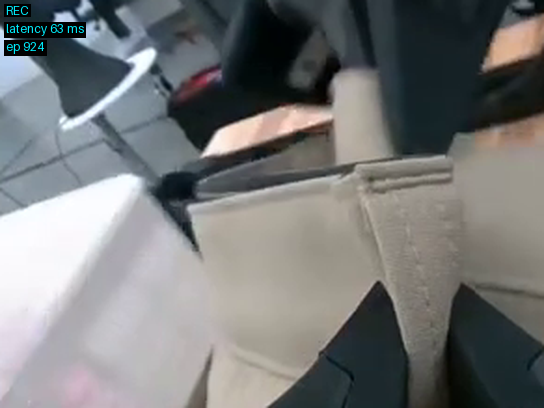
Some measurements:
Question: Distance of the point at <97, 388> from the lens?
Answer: 30.8 cm.

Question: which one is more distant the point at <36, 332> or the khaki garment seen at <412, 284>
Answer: The point at <36, 332>.

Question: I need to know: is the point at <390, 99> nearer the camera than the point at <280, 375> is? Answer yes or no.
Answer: No.

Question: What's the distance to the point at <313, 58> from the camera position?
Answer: 22.4 cm.

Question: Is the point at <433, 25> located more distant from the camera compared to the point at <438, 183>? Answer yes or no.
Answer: Yes.

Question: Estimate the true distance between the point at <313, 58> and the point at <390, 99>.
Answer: 8.0 cm.

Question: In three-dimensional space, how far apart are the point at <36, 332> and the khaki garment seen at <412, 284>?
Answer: 24.4 cm.

